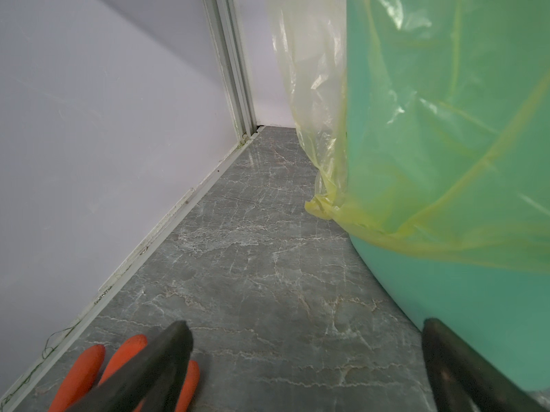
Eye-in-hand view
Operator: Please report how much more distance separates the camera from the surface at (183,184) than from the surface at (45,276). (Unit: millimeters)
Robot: 137
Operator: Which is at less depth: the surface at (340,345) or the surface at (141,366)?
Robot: surface at (141,366)
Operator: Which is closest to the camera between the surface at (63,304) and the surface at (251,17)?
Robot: surface at (63,304)
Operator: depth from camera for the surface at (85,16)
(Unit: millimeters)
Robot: 247
